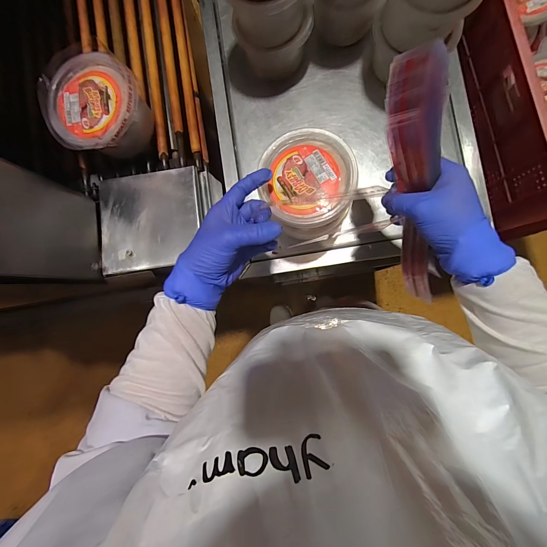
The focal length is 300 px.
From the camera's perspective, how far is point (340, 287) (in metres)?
1.353

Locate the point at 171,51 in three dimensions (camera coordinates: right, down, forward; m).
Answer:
(-0.162, -0.354, 0.474)

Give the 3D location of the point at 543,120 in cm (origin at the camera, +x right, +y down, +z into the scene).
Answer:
(47.1, -26.7, 51.7)

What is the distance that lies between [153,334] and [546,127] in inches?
27.95

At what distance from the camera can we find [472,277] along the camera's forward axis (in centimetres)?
26.5

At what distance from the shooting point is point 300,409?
0.566ft

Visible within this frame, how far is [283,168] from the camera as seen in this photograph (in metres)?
0.371

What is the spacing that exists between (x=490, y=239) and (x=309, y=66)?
43.3 cm

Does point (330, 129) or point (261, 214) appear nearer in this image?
point (261, 214)

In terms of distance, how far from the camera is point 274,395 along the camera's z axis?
0.606ft

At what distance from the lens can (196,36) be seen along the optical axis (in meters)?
0.578

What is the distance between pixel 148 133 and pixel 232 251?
28.7 centimetres

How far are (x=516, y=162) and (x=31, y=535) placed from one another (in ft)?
2.846

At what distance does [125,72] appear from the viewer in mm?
373

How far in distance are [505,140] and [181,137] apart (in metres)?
0.660

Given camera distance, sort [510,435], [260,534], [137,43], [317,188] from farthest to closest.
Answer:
[137,43]
[317,188]
[510,435]
[260,534]

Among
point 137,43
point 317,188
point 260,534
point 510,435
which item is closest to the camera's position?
point 260,534

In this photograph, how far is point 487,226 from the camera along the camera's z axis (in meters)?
0.266

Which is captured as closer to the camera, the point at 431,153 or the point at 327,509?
the point at 327,509

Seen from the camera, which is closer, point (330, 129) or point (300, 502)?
point (300, 502)

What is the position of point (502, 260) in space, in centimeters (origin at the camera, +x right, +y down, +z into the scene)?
(20.1, -1.1, 26.0)

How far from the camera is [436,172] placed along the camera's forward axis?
0.285 meters

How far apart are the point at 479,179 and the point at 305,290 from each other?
0.921 meters
